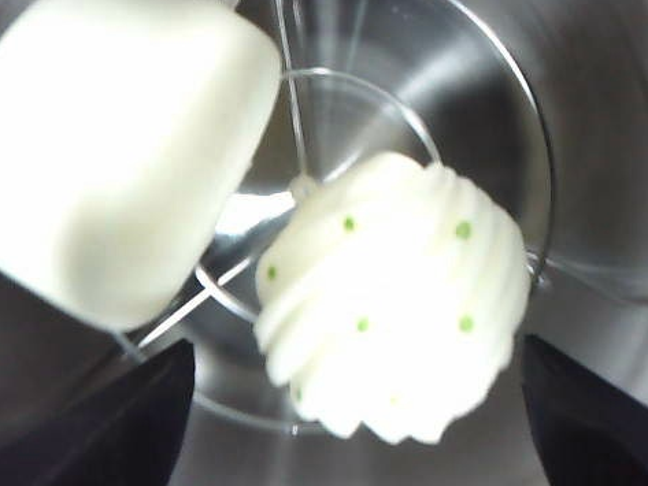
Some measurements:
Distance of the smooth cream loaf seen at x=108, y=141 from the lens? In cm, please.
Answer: 9.8
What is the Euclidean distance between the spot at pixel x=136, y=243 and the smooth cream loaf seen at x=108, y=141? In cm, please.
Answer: 1.7
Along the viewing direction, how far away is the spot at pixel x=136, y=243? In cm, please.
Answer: 10.3
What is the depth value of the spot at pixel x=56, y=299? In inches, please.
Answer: 4.3
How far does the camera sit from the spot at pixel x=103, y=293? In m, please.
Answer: 0.106
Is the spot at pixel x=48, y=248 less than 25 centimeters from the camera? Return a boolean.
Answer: True
